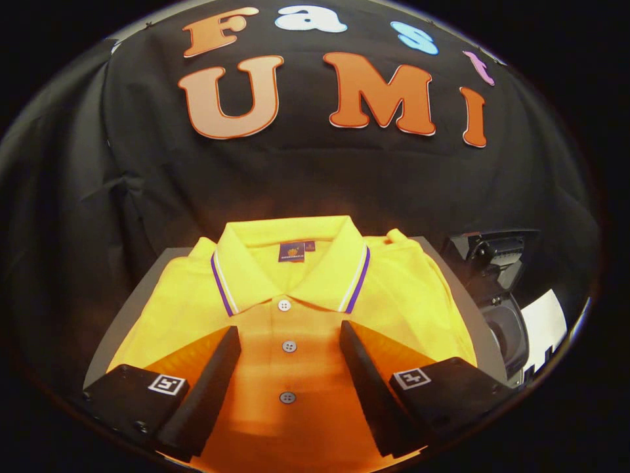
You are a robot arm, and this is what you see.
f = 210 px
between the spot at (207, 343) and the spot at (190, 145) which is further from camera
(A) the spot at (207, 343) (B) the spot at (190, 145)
B
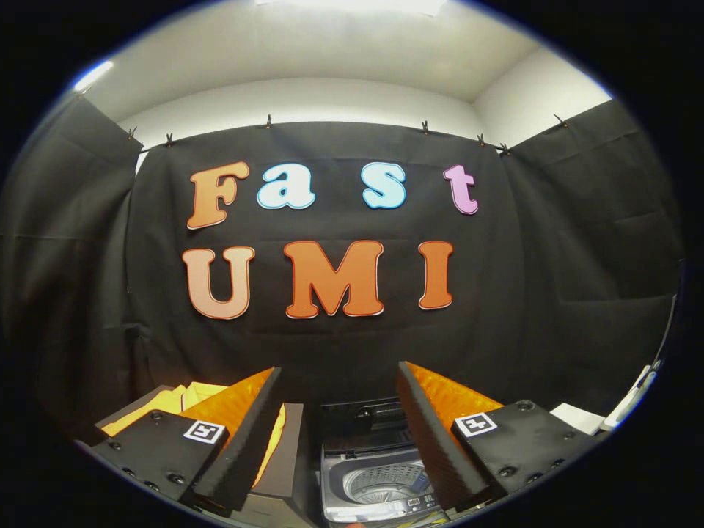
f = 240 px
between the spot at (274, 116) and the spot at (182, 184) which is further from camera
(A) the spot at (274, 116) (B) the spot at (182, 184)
A
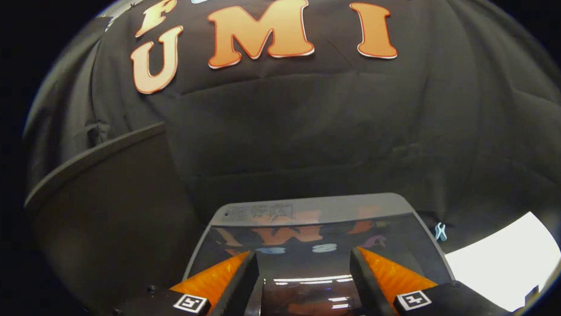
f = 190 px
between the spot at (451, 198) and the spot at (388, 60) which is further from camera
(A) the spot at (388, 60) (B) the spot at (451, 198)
B
